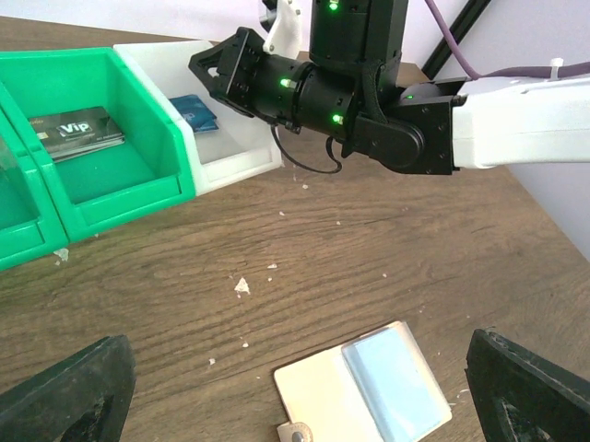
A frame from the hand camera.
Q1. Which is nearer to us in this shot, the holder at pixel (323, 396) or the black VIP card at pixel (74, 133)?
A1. The holder.

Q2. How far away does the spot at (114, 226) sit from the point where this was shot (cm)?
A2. Around 34.6 cm.

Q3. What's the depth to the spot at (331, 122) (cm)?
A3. Around 30.8 cm.

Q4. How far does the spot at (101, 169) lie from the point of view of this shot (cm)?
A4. Around 37.7 cm.

